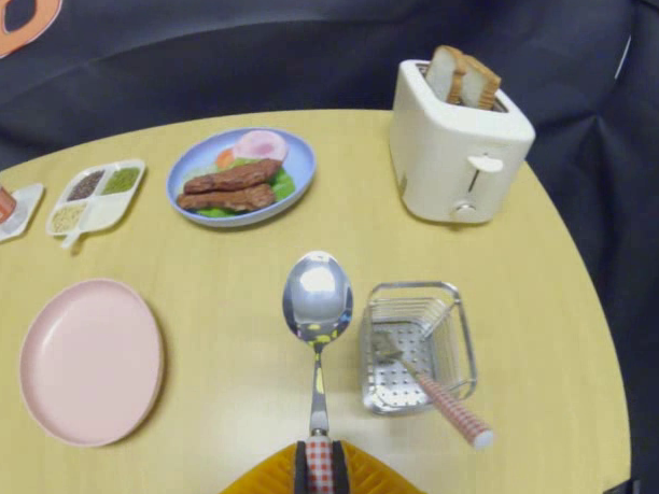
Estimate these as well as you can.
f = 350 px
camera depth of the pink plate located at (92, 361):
0.298 meters.
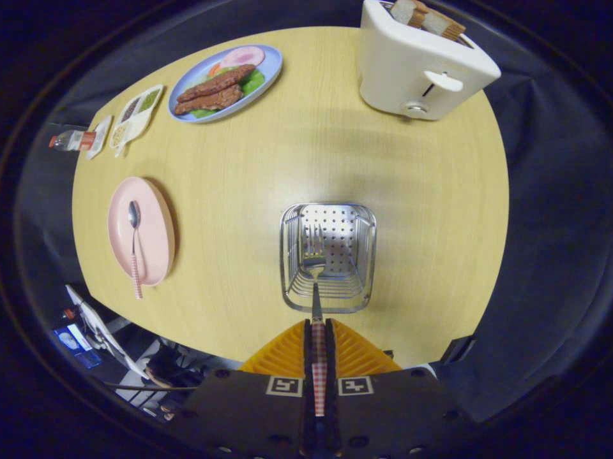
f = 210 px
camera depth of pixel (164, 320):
0.325 meters.
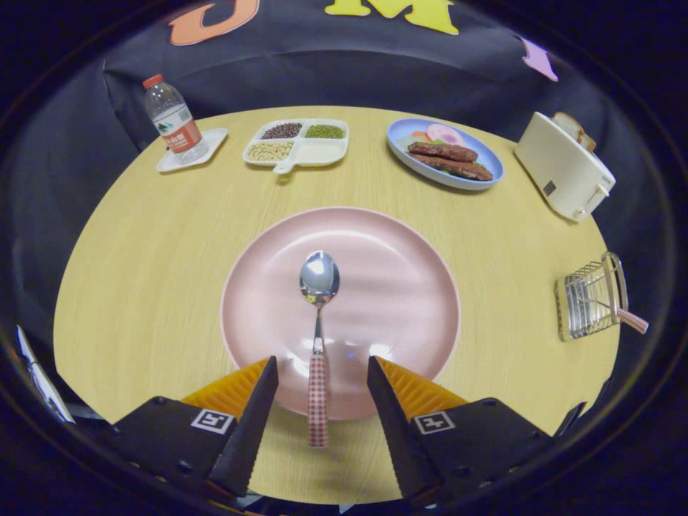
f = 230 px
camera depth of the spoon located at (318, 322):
0.191 meters.
